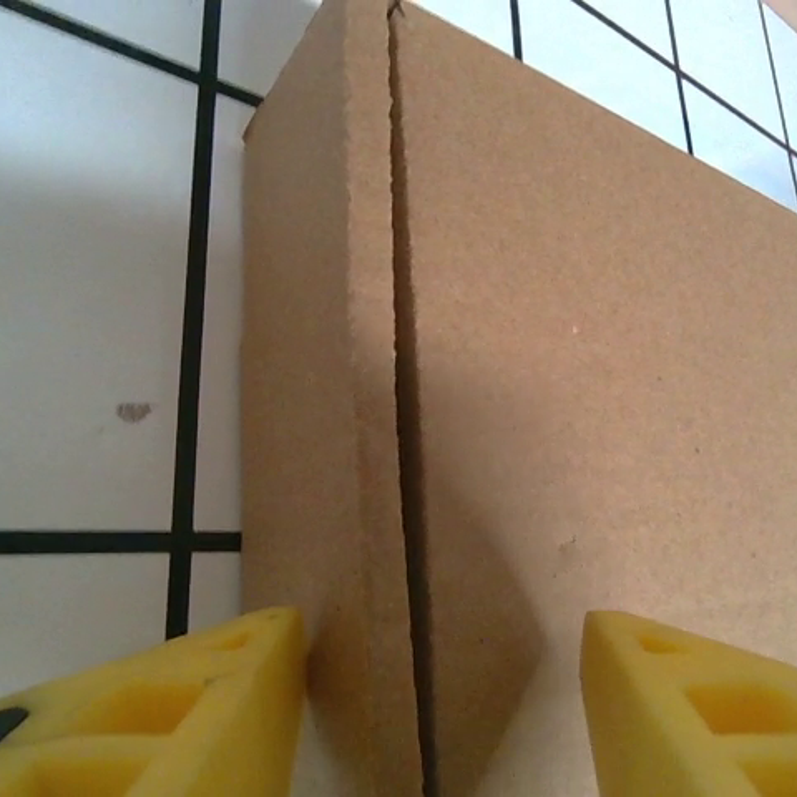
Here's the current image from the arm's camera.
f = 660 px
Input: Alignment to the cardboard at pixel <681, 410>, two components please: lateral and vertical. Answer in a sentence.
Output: To point right at the cardboard at pixel <681, 410>, I need to shift 55 mm to the right and 4 mm up.
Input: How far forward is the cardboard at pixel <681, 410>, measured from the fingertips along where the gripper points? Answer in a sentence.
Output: The cardboard at pixel <681, 410> lies ahead of the gripper tips, along the gripper axis, by 64 mm.
